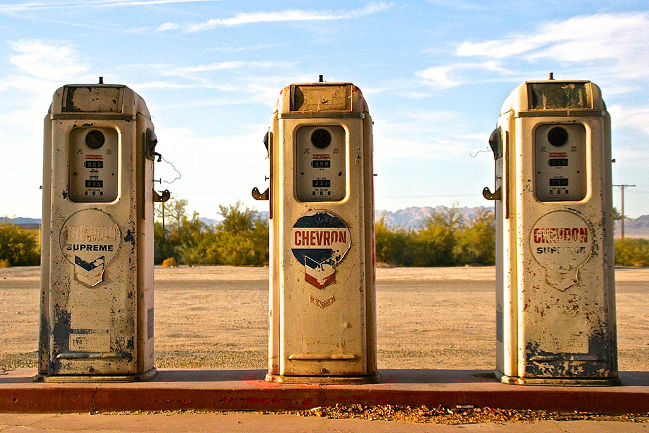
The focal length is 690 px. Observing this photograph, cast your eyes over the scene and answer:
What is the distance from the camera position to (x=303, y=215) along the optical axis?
571cm

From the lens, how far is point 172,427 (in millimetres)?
5004

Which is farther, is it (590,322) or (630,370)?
(630,370)

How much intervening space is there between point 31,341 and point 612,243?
25.2 ft

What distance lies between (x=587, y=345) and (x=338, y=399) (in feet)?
6.78

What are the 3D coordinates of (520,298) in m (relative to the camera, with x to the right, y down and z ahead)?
(1.62, 0.67, 5.66)

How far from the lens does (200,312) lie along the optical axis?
13.2 m

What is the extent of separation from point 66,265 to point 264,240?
3057 centimetres

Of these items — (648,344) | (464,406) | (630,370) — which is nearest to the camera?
(464,406)

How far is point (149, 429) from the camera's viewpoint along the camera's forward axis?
195 inches

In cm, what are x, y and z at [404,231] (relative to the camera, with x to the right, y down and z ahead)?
(486, 92, 4156)

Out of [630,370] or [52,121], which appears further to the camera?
[630,370]

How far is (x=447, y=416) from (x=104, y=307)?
9.59ft

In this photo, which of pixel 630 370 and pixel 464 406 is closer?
pixel 464 406

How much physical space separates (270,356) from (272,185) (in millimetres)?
1439

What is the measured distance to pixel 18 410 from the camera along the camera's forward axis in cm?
553

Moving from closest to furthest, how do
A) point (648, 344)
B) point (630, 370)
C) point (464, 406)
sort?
point (464, 406) < point (630, 370) < point (648, 344)

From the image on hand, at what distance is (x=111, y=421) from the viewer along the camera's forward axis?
523 cm

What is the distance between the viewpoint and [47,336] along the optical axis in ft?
18.8

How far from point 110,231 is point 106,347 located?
0.96 meters

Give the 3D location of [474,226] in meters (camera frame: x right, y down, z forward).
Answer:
(8.63, 0.58, 39.50)

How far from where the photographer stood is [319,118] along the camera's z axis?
573 centimetres

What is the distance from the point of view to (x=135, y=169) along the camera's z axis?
19.0ft
